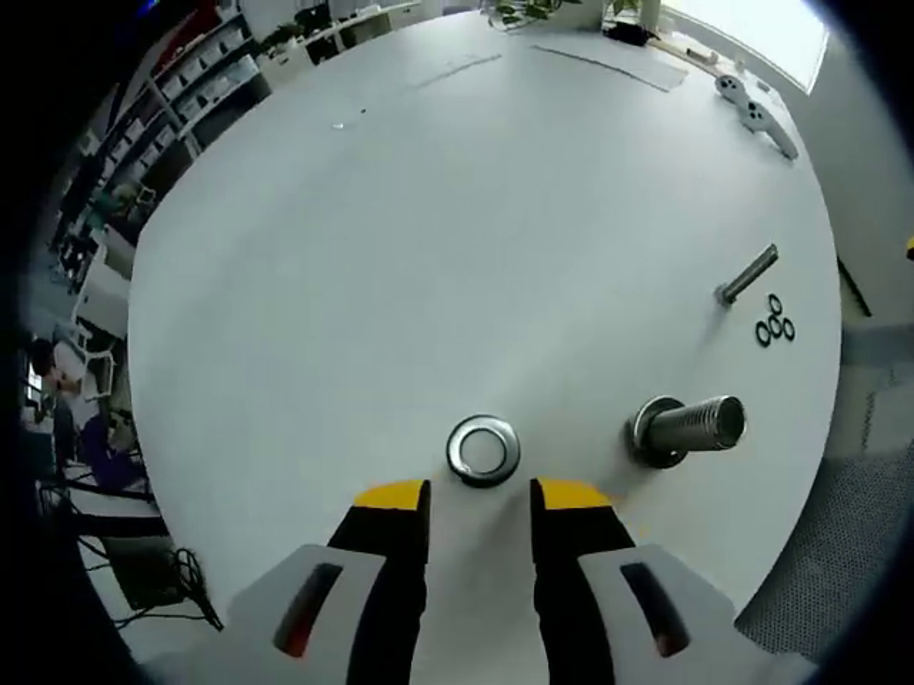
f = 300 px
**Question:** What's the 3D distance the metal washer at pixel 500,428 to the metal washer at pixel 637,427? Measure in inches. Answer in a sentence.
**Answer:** The straight-line distance between the metal washer at pixel 500,428 and the metal washer at pixel 637,427 is 2.6 inches.

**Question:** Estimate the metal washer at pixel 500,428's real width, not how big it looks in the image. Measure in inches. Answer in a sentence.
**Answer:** The real width of the metal washer at pixel 500,428 is roughly 1.4 inches.

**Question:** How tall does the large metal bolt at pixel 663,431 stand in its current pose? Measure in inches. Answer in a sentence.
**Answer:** The large metal bolt at pixel 663,431 stands 2.7 inches high.

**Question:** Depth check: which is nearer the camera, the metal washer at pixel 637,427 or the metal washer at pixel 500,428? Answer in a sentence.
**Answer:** Measured from the camera, the closer of the metal washer at pixel 637,427 and the metal washer at pixel 500,428 is the metal washer at pixel 637,427.

